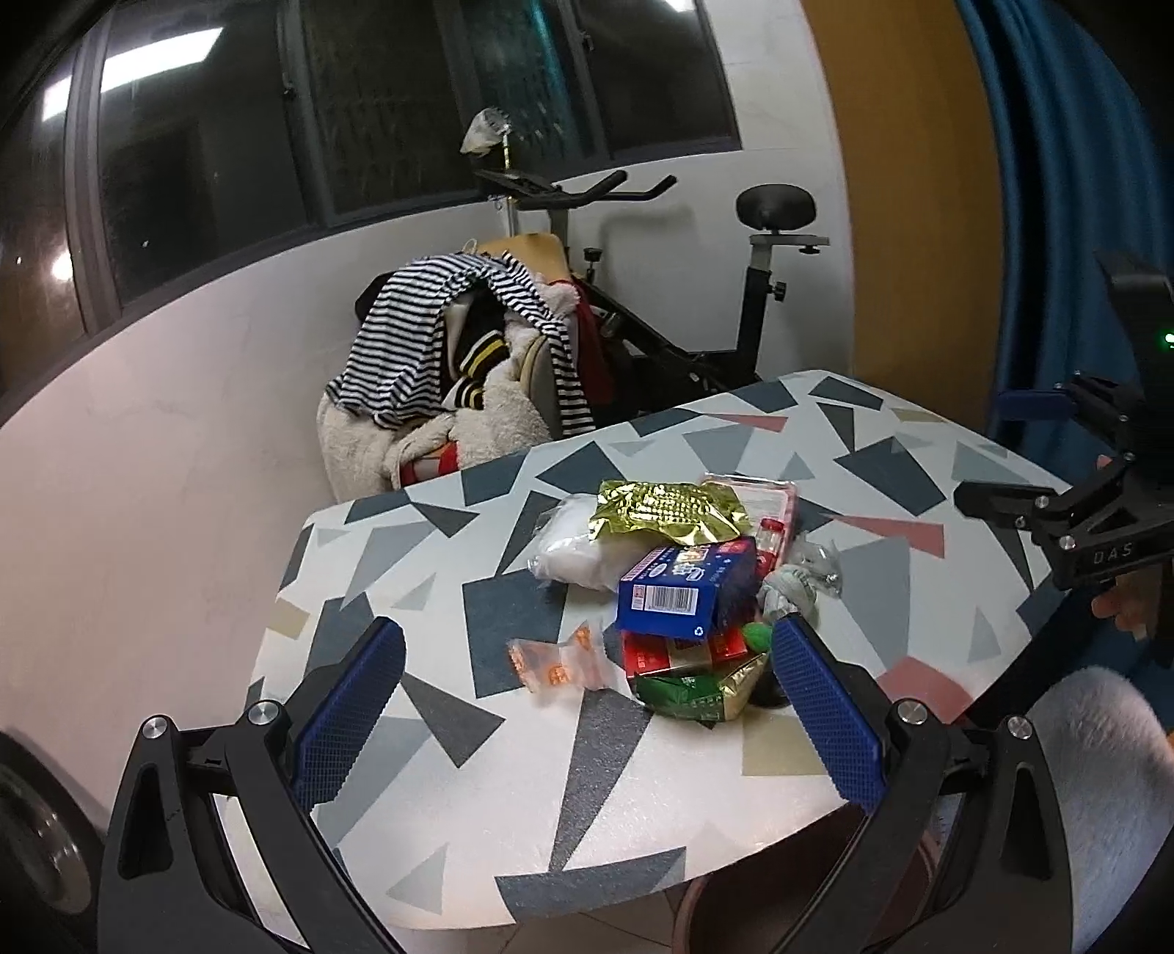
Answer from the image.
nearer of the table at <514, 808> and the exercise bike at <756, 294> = table
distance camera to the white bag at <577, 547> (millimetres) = 381
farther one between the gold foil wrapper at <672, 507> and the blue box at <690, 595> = gold foil wrapper
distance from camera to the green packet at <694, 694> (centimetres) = 26
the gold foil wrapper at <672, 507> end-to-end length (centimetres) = 13
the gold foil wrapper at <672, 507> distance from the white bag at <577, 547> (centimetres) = 9
